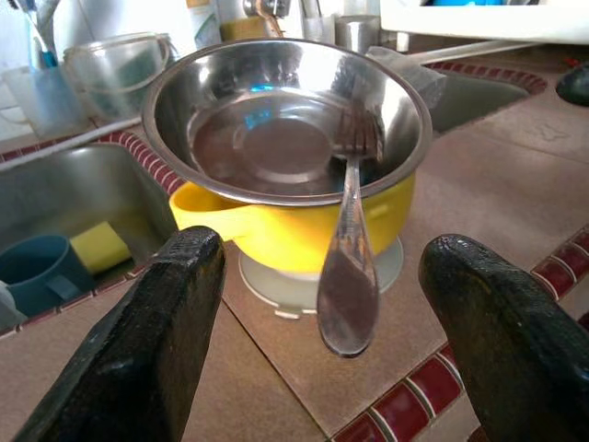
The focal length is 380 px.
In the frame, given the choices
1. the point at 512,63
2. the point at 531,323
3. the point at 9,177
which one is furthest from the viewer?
the point at 512,63

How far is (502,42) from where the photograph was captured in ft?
1.801

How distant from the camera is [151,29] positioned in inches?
19.93

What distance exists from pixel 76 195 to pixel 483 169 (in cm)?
47.9

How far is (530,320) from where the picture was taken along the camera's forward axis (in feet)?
0.206

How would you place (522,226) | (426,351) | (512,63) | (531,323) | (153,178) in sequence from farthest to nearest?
1. (512,63)
2. (153,178)
3. (522,226)
4. (426,351)
5. (531,323)

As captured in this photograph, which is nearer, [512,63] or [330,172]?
[330,172]

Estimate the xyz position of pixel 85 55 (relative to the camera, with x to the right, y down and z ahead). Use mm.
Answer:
(-241, -188, 419)

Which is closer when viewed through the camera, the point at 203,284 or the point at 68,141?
the point at 203,284

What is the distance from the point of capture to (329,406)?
0.150m

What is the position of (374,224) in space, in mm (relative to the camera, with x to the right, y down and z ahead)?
(35, 2, 167)

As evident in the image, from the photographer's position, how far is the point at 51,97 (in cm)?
45.2

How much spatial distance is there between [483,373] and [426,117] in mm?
149

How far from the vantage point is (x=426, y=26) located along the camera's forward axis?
0.607 m

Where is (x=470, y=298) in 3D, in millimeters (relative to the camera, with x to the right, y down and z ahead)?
(37, 17, 78)

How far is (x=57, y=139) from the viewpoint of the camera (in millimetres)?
467

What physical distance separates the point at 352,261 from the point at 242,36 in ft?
1.891

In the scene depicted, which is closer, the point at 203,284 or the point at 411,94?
the point at 203,284

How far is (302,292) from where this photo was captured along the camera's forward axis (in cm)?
19.4

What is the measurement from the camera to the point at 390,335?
17.6cm

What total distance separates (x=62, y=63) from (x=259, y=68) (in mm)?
348

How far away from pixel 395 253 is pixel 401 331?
5.2 centimetres

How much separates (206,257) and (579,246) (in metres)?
0.230
